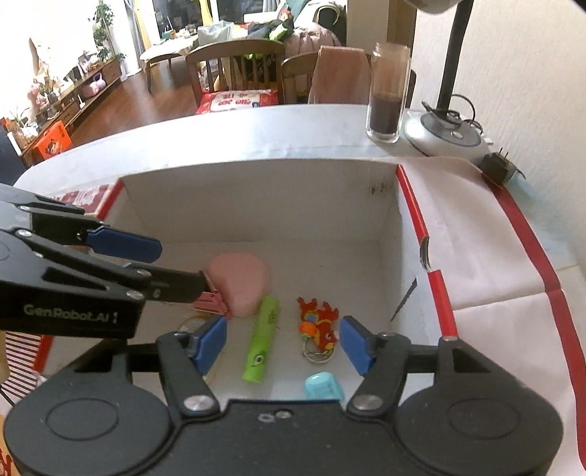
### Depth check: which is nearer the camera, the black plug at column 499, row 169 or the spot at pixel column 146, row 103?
It's the black plug at column 499, row 169.

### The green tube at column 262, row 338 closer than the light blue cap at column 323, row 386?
no

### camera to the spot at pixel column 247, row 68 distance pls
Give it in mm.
1541mm from the camera.

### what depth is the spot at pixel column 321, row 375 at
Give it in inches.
Roughly 8in.

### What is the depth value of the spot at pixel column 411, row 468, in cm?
Approximately 3cm.

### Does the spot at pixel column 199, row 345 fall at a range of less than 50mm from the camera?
no

